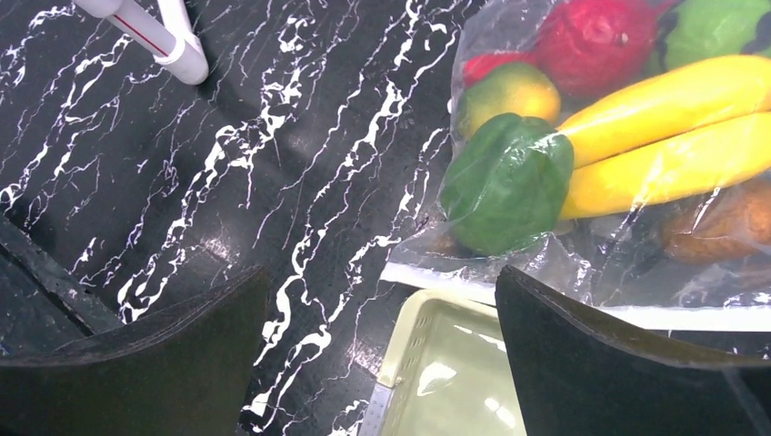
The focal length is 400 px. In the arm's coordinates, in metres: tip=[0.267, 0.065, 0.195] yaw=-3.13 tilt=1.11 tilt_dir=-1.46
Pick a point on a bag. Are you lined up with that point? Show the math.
Bag: pixel (605, 188)
Where the gripper would land if lowered vertically: (413, 288)
Error right in the image ~ 0.121 m
Error up in the image ~ 0.059 m
Image right, in the arm's axes = (cos(yaw), sin(yaw)) = (cos(-3.13), sin(-3.13)) = (-1.000, -0.012)
Image up, in the arm's axes = (-sin(yaw), cos(yaw)) = (0.012, -1.000)
Move = error right * image right + error up * image up = 0.121 * (-1.000, -0.012) + 0.059 * (0.012, -1.000) = (-0.120, -0.060) m
Goal = tip + move = (0.267, 0.065) + (-0.120, -0.060) = (0.147, 0.005) m
Length of the move = sqrt((-0.120)**2 + (-0.060)**2) = 0.134 m
Lined up (within 0.02 m)? 0.134 >= 0.02, so no
